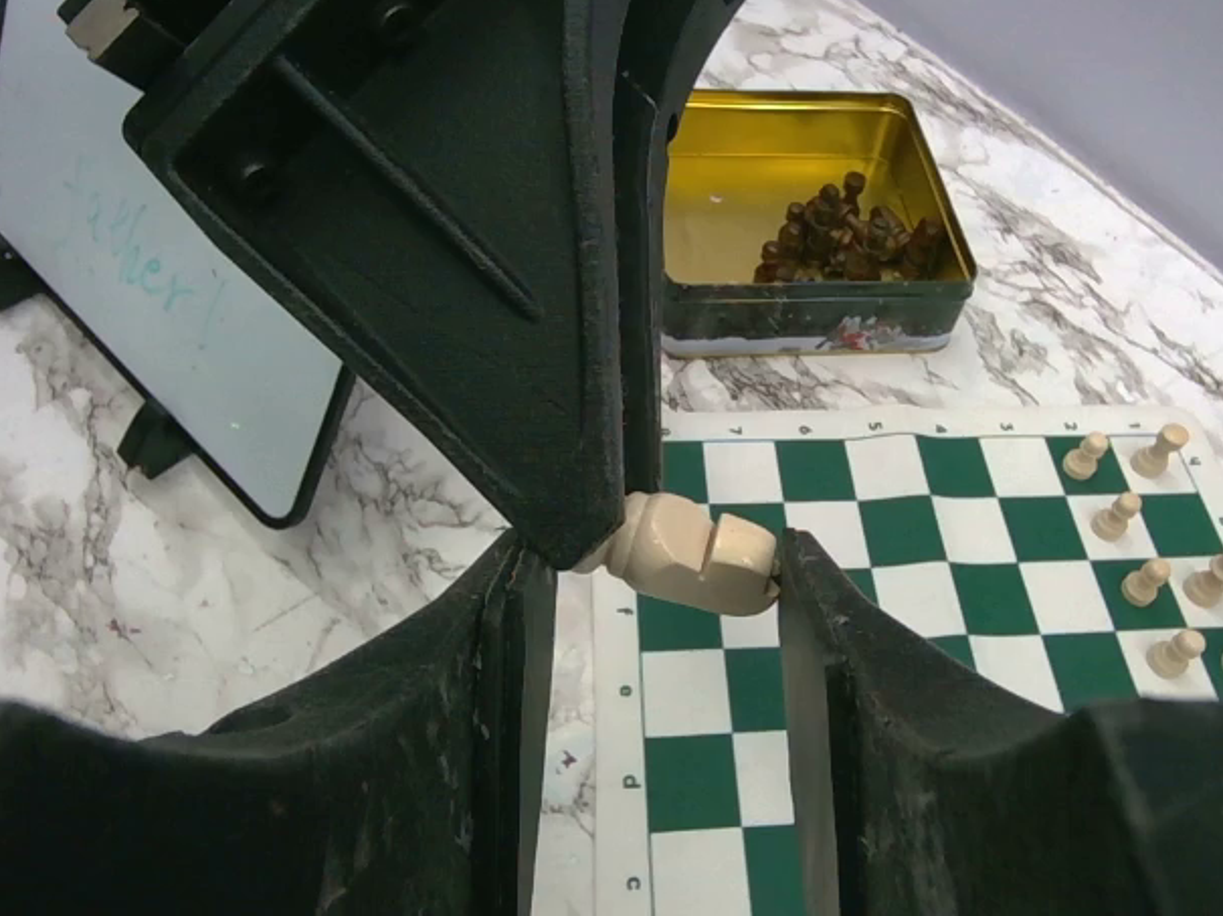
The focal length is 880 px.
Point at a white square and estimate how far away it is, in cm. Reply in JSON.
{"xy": [684, 682], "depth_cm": 37.7}
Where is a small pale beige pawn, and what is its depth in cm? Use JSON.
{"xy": [1207, 583], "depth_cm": 41.4}
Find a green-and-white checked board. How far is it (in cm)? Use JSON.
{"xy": [934, 496], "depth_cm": 44.2}
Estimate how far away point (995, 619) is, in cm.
40.5
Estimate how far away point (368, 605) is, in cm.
38.7
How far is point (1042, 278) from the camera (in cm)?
54.6
